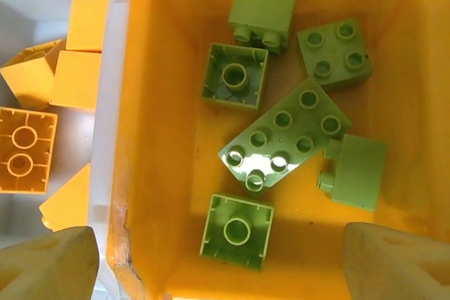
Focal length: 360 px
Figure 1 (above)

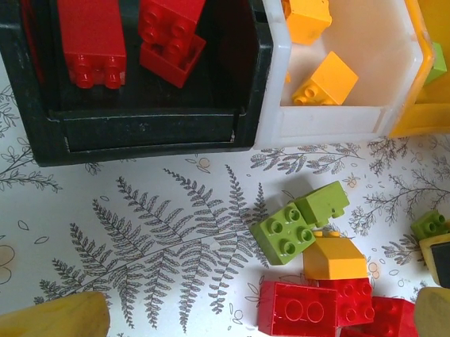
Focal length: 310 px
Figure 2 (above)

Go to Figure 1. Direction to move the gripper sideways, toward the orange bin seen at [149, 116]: left.
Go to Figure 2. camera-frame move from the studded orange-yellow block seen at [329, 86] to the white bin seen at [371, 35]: 3.5 centimetres right, 4.3 centimetres up and 0.6 centimetres forward
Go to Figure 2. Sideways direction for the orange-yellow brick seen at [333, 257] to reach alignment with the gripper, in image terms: left.
